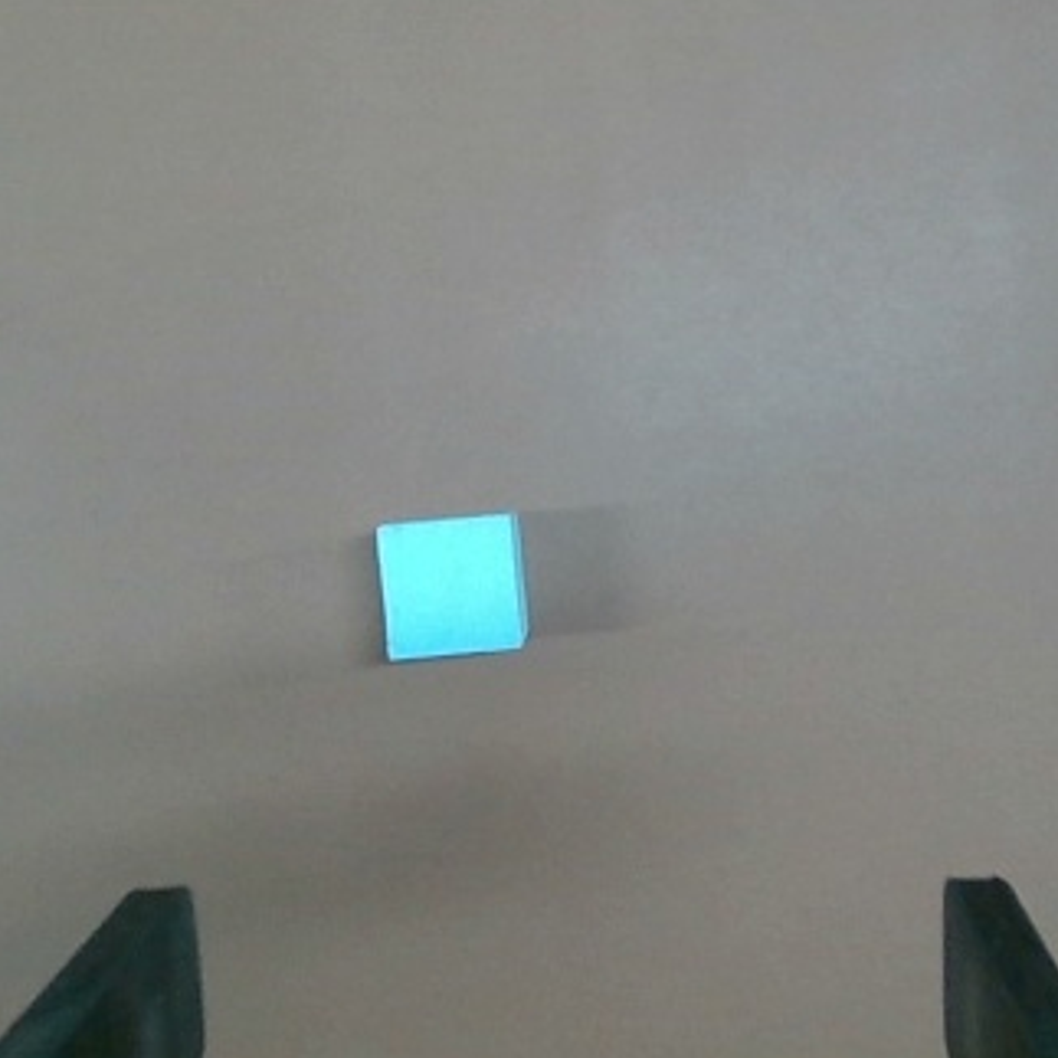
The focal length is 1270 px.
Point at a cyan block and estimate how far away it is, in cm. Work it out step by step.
Location: (450, 571)
Opposite edges: (385, 593), (522, 579)
Size in the image = √((522 - 385)² + (593 - 579)²) = 138 px
Physical size ≈ 5.9 cm
Distance from the camera = focal length × physical size / size in the image = 1270 × 5.9 / 138 = 54.3 cm
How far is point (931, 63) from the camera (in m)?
0.626
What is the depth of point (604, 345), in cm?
61.8
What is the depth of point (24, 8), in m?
0.613
